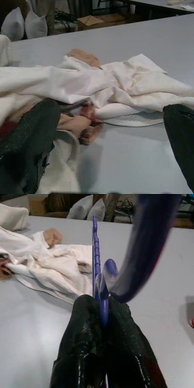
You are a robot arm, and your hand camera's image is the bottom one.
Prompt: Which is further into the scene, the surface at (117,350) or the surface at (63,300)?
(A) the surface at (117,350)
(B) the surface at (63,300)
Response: B

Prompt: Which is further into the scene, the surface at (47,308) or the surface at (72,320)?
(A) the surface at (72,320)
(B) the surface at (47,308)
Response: B

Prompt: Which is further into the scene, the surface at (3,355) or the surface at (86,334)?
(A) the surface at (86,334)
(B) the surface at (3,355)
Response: B

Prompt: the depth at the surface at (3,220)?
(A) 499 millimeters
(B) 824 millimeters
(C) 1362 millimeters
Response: A

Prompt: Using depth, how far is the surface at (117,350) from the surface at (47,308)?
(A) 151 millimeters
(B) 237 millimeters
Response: B

